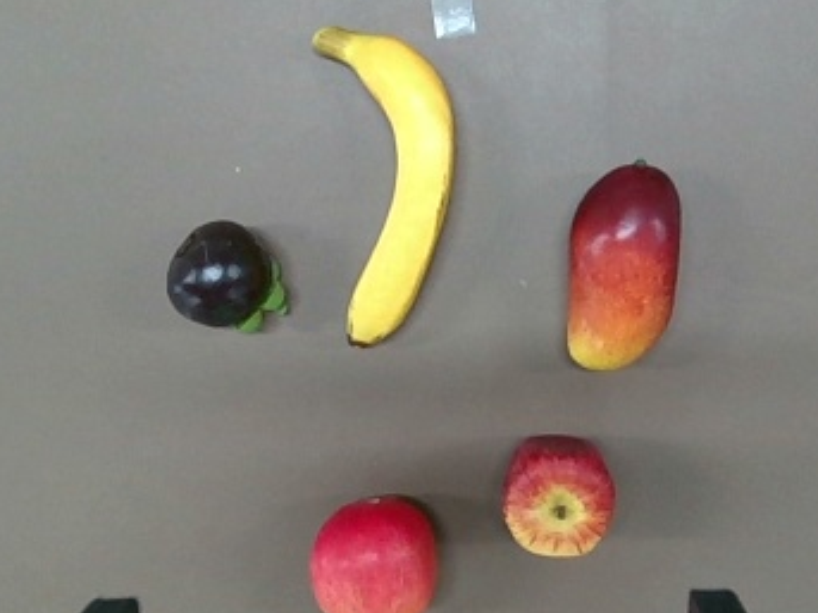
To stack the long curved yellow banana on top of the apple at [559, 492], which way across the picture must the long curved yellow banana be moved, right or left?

right

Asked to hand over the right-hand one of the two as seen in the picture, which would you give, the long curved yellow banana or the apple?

the apple

